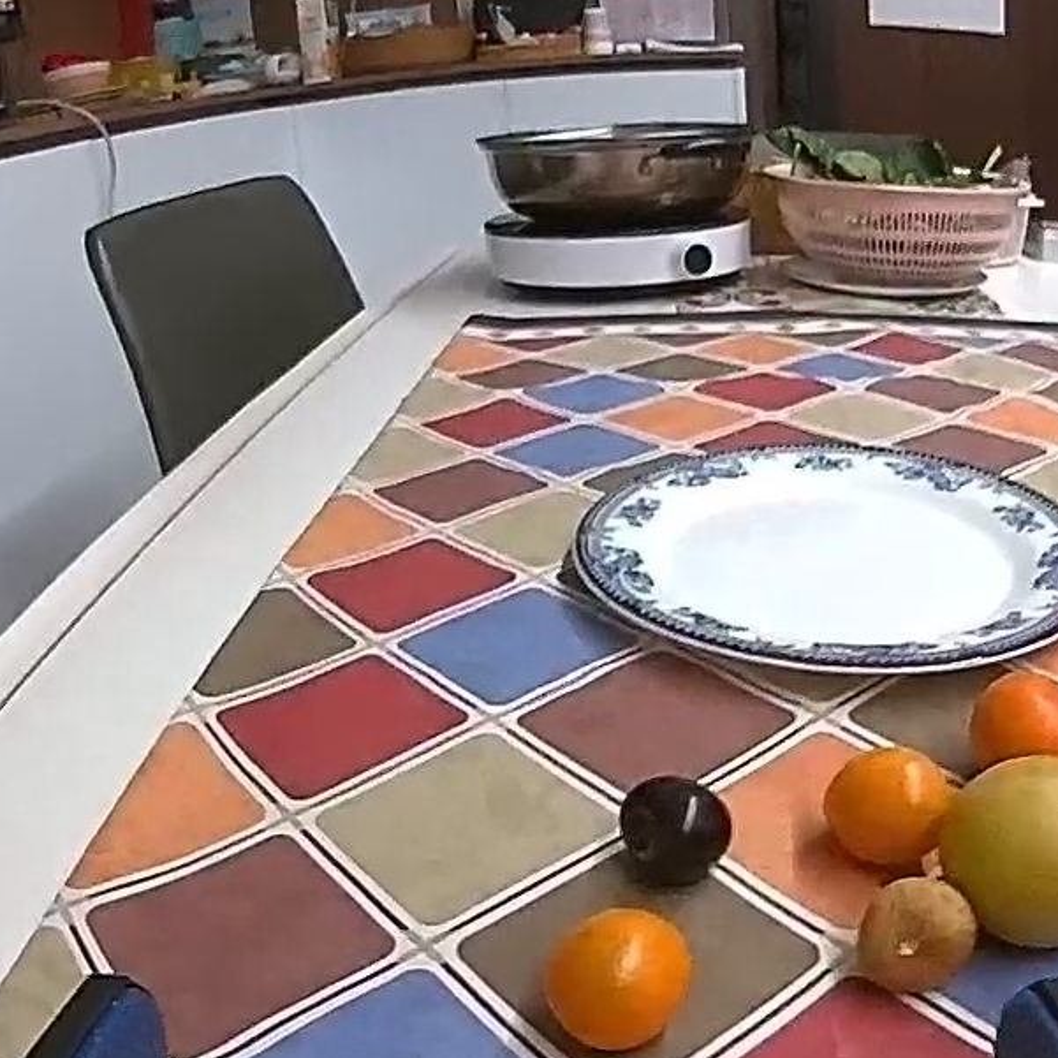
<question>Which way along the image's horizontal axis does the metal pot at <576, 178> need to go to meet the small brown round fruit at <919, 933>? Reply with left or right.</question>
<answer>Right.</answer>
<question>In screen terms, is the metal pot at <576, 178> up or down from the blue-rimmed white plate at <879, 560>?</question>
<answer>Up.</answer>
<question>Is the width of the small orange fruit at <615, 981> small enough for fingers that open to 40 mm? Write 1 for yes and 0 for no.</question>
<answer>1</answer>
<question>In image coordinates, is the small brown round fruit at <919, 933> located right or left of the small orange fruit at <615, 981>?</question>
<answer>Right.</answer>
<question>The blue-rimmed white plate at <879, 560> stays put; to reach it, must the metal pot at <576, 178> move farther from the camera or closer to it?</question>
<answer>Closer.</answer>
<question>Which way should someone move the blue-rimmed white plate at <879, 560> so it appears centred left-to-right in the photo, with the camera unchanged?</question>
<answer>Left.</answer>
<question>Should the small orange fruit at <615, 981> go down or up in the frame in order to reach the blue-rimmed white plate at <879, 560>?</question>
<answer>Up.</answer>
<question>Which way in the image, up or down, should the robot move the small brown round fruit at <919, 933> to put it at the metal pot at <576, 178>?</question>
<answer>Up.</answer>
